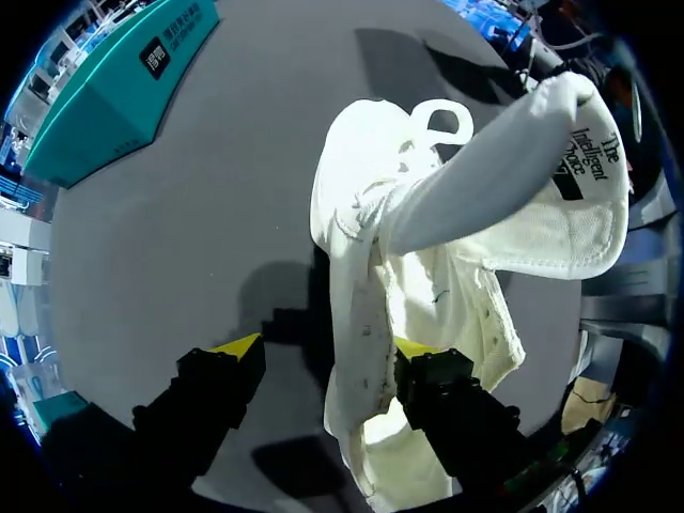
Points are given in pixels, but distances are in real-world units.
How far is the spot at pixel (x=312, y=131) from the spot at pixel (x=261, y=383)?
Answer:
roughly 233 millimeters
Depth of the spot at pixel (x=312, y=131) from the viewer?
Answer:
The spot at pixel (x=312, y=131) sits about 192 millimeters away.
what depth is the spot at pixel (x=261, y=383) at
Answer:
165 millimeters.
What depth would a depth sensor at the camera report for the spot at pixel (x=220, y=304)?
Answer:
About 172 millimeters from the camera.
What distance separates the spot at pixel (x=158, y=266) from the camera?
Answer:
Approximately 172 millimeters.
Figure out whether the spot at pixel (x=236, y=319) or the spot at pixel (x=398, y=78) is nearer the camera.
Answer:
The spot at pixel (x=236, y=319), it seems.
